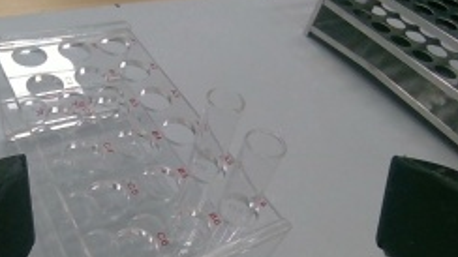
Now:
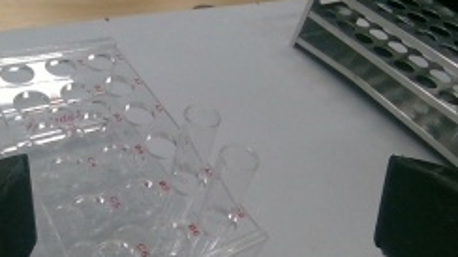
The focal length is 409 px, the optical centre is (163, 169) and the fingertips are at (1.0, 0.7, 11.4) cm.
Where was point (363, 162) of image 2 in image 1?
[378, 153]
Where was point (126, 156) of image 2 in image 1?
[143, 142]
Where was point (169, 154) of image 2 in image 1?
[188, 141]
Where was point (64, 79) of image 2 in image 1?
[78, 63]
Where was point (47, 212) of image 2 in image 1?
[63, 199]
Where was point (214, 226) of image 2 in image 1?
[235, 214]
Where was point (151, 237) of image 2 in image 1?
[168, 226]
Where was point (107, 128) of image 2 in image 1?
[121, 114]
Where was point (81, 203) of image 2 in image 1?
[97, 190]
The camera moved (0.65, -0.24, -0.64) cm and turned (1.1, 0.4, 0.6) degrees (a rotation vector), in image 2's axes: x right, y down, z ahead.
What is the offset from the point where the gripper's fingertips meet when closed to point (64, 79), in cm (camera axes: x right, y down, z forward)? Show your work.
Same point in image 1: (78, 63)
Lens distortion: small
Corrected for the turn = (78, 63) rotated by (-1.1, -0.4, -0.6) degrees = (74, 72)
Disparity in x = 74 - 64 = 10 px
Pixels from centre = 74 - 163 = -89 px
Depth = (focal length * move right - pixels from centre * move ahead) / disparity = (409 * 0.65 - (-89) * (-0.64)) / 10 = (265.85 - 56.96) / 10 = 208.89 / 10 = 20.9 cm
Right of the camera = (x - centre x) * depth / focal length = (64 - 163) * 20.9 / 409 = -5.1 cm
Down from the camera = (y - centre y) * depth / focal length = (79 - 169) * 20.9 / 409 = -4.6 cm
Offset = (right, down, depth) - fingertips = (-5.1, -4.6, 20.9) - (1.0, 0.7, 11.4) = (-6.1, -5.3, 9.5) cm
Would the fingertips close on that exact spot? no
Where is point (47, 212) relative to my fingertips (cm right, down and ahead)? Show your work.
Same point in image 1: (63, 199)
Lens distortion: small
Corrected for the turn = (63, 199) rotated by (-1.1, -0.4, -0.6) degrees = (60, 208)
Disparity in x = 60 - 47 = 13 px
Pixels from centre = 60 - 163 = -103 px
Depth = (focal length * move right - pixels from centre * move ahead) / disparity = (409 * 0.65 - (-103) * (-0.64)) / 13 = (265.85 - 65.92) / 13 = 199.93 / 13 = 15.4 cm
Right of the camera = (x - centre x) * depth / focal length = (47 - 163) * 15.4 / 409 = -4.4 cm
Down from the camera = (y - centre y) * depth / focal length = (212 - 169) * 15.4 / 409 = 1.6 cm
Offset = (right, down, depth) - fingertips = (-4.4, 1.6, 15.4) - (1.0, 0.7, 11.4) = (-5.4, 0.9, 4.0) cm
Would the fingertips close on that exact spot? no
